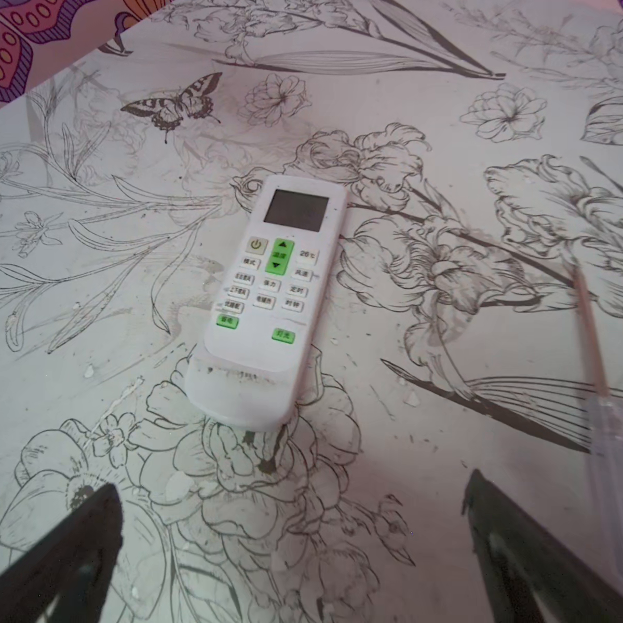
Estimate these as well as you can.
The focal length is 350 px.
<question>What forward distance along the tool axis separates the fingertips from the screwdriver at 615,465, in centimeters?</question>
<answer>4.5 cm</answer>
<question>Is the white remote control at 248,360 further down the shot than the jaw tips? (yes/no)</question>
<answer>No</answer>
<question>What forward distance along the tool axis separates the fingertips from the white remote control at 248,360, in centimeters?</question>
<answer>8.3 cm</answer>
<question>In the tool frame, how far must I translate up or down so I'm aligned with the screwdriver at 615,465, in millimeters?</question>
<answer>42 mm down</answer>
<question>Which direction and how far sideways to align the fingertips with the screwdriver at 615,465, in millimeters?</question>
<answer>144 mm to the right</answer>
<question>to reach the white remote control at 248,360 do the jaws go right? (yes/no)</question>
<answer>No</answer>
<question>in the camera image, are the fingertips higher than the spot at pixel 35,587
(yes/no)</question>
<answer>Yes</answer>
